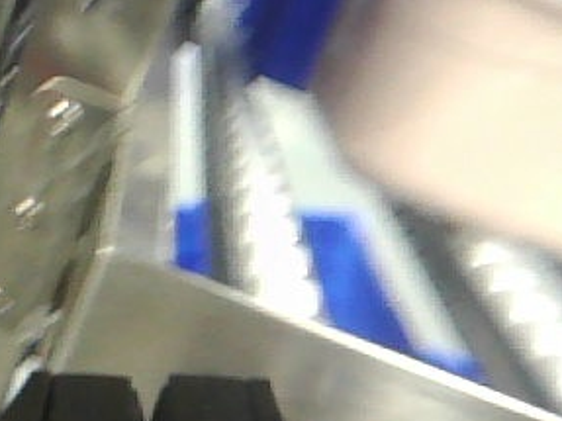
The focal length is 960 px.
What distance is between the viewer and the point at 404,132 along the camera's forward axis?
0.57m

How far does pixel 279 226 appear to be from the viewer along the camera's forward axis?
0.53m

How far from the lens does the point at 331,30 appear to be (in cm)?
71.6

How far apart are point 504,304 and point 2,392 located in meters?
0.32

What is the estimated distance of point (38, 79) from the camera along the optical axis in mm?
379

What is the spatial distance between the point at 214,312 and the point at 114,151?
113 millimetres

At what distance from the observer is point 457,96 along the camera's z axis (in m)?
0.56

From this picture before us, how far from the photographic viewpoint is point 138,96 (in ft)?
1.31

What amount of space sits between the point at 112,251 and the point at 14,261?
0.16 metres

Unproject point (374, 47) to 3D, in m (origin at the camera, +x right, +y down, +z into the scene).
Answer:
(0.053, -0.094, 0.579)

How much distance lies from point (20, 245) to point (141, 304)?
0.496ft

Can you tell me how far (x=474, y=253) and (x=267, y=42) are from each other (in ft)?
0.87

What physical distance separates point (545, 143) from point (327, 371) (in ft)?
1.01

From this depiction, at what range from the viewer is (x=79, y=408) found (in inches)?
3.96

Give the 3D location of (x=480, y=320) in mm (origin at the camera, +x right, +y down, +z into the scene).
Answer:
(112, 63, 577)

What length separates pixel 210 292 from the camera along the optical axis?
289mm

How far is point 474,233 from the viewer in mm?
653

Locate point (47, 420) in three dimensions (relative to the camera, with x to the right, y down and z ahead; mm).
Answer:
(-24, 22, 97)
